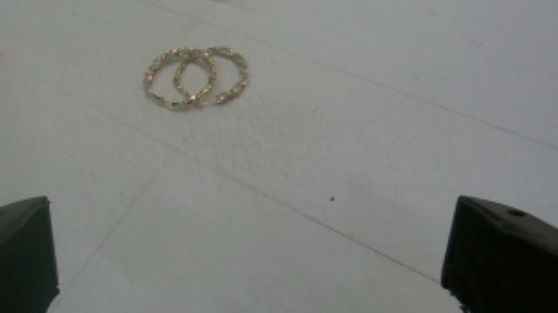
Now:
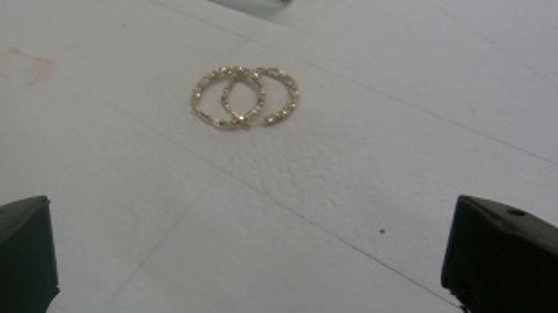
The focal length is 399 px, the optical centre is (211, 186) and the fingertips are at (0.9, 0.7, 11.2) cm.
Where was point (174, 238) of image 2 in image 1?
[131, 219]
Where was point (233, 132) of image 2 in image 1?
[186, 112]
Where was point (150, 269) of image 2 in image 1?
[109, 251]
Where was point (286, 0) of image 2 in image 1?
out of view
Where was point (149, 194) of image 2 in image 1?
[104, 178]
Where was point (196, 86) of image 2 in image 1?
[148, 70]
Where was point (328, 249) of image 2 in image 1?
[281, 220]
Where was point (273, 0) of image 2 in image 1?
out of view
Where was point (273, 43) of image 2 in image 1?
[224, 23]
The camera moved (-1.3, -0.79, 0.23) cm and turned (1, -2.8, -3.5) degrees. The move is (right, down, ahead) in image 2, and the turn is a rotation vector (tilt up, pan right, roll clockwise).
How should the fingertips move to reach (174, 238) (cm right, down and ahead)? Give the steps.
Same point in image 1: (131, 219)
Lens distortion: small
Corrected for the turn = (131, 219) rotated by (-1, 2.8, 3.5) degrees = (149, 221)
Shift in x = 149 − 174 = -25 px
Pixels from centre = 149 − 211 = -62 px
Depth = (focal length × move right − pixels from centre × move ahead) ÷ shift = (399 × (-1.3) − (-62) × 0.23) ÷ (-25) = (-518.7 − (-14.26)) ÷ (-25) = -504.44 ÷ (-25) = 20.2 cm
Right of the camera = (x − centre x) × depth ÷ focal length = (174 − 211) × 20.2 ÷ 399 = -1.9 cm
Down from the camera = (y − centre y) × depth ÷ focal length = (238 − 186) × 20.2 ÷ 399 = 2.6 cm
Offset = (right, down, depth) − fingertips = (-1.9, 2.6, 20.2) − (0.9, 0.7, 11.2) = (-2.8, 1.9, 9.0) cm
If I closed now, would that point be between the fingertips? no
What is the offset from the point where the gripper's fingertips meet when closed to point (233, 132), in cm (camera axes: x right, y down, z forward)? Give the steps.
Same point in image 1: (186, 112)
Lens distortion: small
Corrected for the turn = (186, 112) rotated by (-1, 2.8, 3.5) degrees = (210, 119)
Shift in x = 210 − 233 = -23 px
Pixels from centre = 210 − 211 = -1 px
Depth = (focal length × move right − pixels from centre × move ahead) ÷ shift = (399 × (-1.3) − (-1) × 0.23) ÷ (-23) = (-518.7 − (-0.23)) ÷ (-23) = -518.47 ÷ (-23) = 22.5 cm
Right of the camera = (x − centre x) × depth ÷ focal length = (233 − 211) × 22.5 ÷ 399 = 1.2 cm
Down from the camera = (y − centre y) × depth ÷ focal length = (132 − 186) × 22.5 ÷ 399 = -3.0 cm
Offset = (right, down, depth) − fingertips = (1.2, -3.0, 22.5) − (0.9, 0.7, 11.2) = (0.3, -3.7, 11.3) cm
If I closed now, would that point be between the fingertips? no
